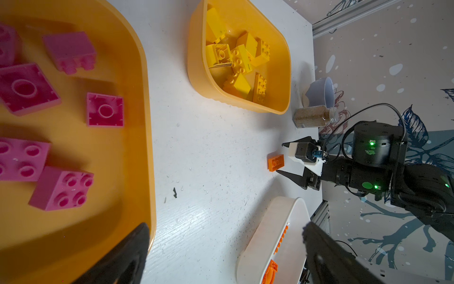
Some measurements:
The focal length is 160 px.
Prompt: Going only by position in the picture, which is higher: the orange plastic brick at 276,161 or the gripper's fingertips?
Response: The orange plastic brick at 276,161 is higher in the picture.

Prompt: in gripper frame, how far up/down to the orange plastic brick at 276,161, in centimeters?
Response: It's 16 centimeters down in the gripper's frame.

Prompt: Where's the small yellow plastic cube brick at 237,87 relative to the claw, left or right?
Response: right

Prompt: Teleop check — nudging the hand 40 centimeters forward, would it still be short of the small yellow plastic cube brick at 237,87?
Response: No.

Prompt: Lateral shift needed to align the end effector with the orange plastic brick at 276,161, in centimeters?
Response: I'd say 14 centimeters to the right.

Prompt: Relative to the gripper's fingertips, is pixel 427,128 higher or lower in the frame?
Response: In the frame, pixel 427,128 appears higher than the gripper's fingertips.

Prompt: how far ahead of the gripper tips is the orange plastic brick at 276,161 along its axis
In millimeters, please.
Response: Still 295 millimeters.

